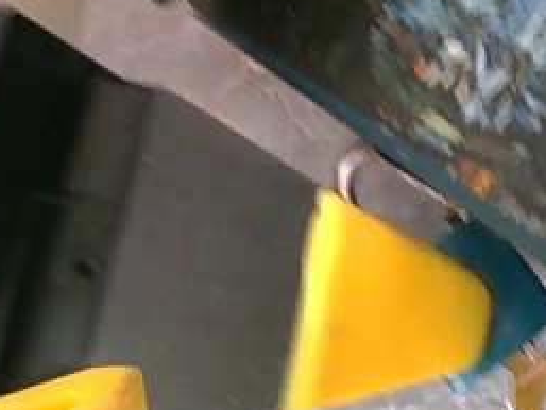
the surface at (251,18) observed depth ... 17.7 cm
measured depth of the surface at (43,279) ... 14.6 cm
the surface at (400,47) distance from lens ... 14.5 cm
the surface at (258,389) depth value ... 13.2 cm
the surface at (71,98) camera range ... 14.4 cm
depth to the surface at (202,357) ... 13.4 cm
